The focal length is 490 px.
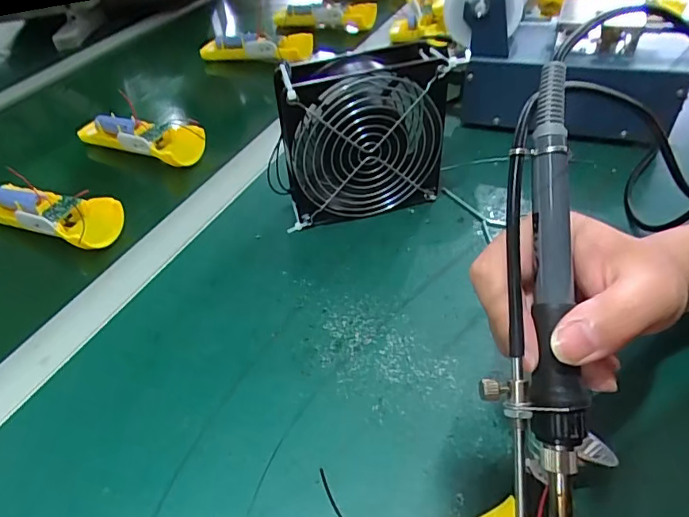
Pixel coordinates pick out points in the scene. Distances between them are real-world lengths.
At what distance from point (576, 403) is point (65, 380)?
0.958 feet

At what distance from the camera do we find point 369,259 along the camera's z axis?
0.378m

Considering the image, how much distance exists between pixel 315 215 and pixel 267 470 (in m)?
0.202

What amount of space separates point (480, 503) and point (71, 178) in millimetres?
1034

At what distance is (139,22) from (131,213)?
42.0cm

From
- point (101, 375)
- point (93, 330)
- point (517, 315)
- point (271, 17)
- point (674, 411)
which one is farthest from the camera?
point (271, 17)

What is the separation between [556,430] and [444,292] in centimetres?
16.5

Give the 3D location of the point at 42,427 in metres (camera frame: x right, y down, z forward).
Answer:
(-0.181, 0.101, 0.282)

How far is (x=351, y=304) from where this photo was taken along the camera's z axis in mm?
344

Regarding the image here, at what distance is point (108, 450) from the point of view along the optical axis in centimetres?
27.4

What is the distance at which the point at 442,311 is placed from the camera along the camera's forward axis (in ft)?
1.106

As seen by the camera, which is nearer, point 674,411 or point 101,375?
point 674,411

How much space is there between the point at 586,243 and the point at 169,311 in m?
0.268

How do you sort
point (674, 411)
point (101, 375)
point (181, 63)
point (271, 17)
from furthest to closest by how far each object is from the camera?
point (181, 63) → point (271, 17) → point (101, 375) → point (674, 411)

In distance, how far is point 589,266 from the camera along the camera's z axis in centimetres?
21.1

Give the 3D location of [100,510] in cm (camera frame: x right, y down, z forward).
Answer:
(-12.9, 13.3, 25.1)

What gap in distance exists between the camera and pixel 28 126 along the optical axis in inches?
35.37

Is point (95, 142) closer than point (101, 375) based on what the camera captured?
No

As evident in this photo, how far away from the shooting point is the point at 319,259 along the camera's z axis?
38.0 cm

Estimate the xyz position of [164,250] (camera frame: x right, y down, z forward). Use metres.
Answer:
(-0.149, -0.006, 0.396)

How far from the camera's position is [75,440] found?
10.87 inches

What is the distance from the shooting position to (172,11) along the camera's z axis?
0.990m

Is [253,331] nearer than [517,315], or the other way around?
[517,315]
